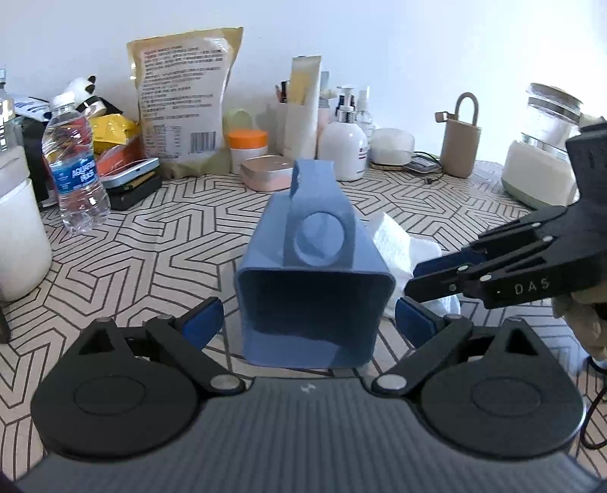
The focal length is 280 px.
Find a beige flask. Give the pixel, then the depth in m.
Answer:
(460, 148), 0.466 m

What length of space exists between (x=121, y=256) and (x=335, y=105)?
353 mm

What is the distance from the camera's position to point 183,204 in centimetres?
31.8

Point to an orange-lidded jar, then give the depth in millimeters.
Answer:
(247, 146), 395 millimeters

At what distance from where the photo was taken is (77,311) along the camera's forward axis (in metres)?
0.158

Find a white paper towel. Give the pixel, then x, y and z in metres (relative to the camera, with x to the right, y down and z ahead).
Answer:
(394,242), at (0.075, 0.005, 0.233)

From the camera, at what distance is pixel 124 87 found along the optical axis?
1.259 feet

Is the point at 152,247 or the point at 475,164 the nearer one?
the point at 152,247

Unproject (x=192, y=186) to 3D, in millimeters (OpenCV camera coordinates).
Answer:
(-158, -71, 368)

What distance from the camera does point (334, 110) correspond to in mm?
402

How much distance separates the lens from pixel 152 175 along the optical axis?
0.345 metres

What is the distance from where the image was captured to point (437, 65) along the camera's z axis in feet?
1.668

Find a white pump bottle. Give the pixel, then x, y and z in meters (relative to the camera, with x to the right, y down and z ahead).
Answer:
(343, 148), at (0.052, -0.127, 0.388)

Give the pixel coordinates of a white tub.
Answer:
[19,235]

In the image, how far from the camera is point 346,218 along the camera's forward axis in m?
0.110

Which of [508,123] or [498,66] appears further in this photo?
[508,123]

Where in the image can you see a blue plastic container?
[314,247]

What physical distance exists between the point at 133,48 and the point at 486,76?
2.508 feet

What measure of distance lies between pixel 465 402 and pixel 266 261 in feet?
0.305

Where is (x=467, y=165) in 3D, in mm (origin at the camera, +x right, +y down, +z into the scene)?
(314, -140, 478)

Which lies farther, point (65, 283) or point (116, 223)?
point (116, 223)

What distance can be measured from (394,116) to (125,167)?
0.524m

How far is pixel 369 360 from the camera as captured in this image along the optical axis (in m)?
0.149
